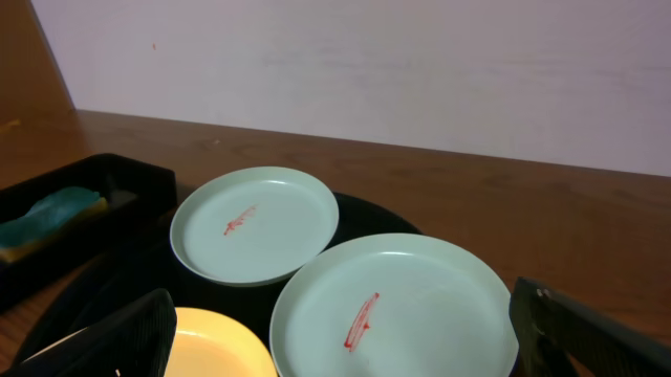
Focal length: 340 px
Q: what's the forward distance to the yellow plate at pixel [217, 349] from the fingertips along the tool axis
Use a full sentence.
A: The yellow plate lies ahead of the gripper tips, along the gripper axis, by 4.6 in.
Q: To aim at the yellow plate, where should the TCP go, across and up or down? Use a full sentence.
A: Getting the TCP in line with the yellow plate takes 3.6 in left and 6.1 in down.
